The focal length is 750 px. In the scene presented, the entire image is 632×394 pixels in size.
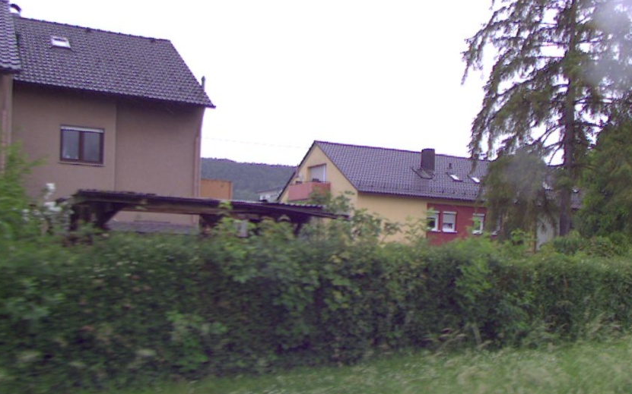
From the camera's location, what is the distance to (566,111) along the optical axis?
75.3 ft

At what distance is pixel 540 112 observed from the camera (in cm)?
2067

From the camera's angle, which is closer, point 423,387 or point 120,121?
point 423,387

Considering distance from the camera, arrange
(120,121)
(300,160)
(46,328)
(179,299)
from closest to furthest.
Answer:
1. (46,328)
2. (179,299)
3. (120,121)
4. (300,160)

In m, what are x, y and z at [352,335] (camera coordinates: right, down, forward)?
(0.47, 1.71, 9.58)

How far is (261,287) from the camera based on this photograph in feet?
28.8

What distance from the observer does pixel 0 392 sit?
6770mm

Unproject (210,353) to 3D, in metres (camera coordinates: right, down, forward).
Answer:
(-1.19, 1.70, 8.39)

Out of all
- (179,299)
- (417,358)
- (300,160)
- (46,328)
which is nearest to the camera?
(46,328)

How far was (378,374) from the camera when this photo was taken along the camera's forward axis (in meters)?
9.01

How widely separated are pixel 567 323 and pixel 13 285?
30.9 feet

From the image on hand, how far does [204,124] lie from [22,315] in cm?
1940

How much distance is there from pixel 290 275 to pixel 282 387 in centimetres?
131

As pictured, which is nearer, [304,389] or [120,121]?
[304,389]

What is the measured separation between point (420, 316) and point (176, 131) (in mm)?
16068

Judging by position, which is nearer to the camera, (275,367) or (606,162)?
(275,367)

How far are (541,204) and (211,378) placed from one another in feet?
55.9

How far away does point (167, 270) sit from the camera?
7911 mm

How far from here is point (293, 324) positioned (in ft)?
29.4

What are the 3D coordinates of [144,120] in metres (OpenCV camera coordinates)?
(-5.49, -2.34, 24.45)

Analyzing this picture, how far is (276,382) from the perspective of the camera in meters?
8.30

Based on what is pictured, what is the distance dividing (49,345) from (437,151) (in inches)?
1758

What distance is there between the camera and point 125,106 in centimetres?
2421
